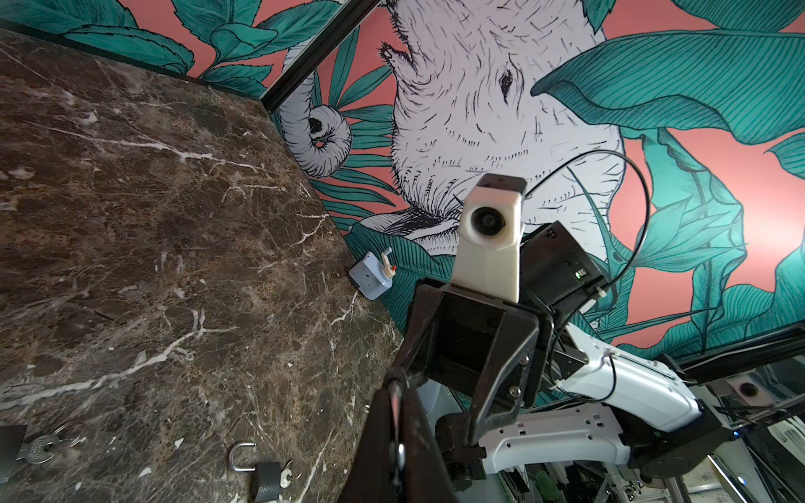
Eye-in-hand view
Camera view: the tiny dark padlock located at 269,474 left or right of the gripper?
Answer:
left
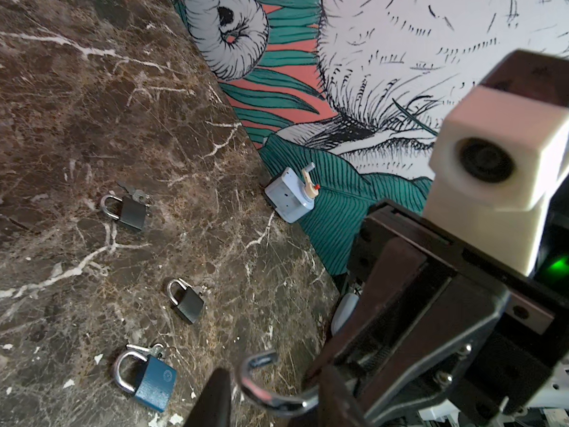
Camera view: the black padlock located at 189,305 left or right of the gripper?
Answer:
left
